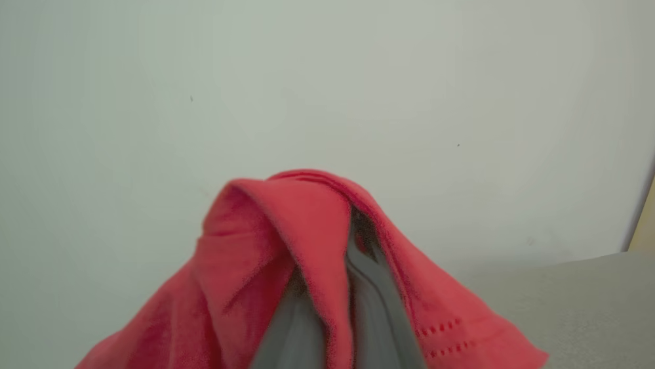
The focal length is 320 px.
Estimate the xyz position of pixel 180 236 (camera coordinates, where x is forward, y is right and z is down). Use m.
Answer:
(0.581, -0.263, 0.093)

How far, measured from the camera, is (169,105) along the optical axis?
1.702 ft

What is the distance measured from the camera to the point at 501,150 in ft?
2.407

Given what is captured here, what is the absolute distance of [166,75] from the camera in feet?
1.660

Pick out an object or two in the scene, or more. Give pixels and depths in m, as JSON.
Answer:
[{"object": "pale wall", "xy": [256, 62], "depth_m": 0.536}]

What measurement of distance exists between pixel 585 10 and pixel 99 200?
106.4 centimetres

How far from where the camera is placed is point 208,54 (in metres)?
0.513

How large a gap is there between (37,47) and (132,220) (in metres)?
0.282

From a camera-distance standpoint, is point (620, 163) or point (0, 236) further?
point (620, 163)

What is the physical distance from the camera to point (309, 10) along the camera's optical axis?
53.5 cm

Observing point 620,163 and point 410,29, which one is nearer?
point 410,29

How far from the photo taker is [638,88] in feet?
2.668

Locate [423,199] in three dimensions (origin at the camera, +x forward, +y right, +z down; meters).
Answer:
(0.712, 0.215, 0.035)

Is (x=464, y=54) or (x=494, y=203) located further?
(x=494, y=203)

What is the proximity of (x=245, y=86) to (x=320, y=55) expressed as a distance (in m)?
0.139

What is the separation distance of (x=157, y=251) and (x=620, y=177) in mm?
1251

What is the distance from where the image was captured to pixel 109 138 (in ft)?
1.665

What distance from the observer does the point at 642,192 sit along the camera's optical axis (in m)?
0.967
